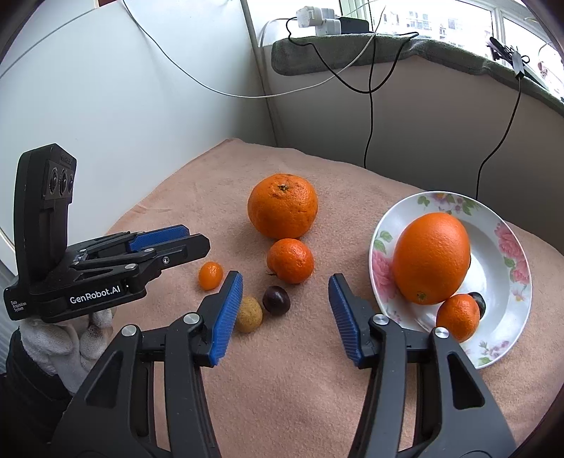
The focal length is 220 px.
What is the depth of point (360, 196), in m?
0.249
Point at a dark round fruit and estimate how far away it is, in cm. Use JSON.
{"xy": [275, 299], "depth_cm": 16.5}
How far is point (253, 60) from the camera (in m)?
0.397
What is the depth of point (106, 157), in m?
0.247
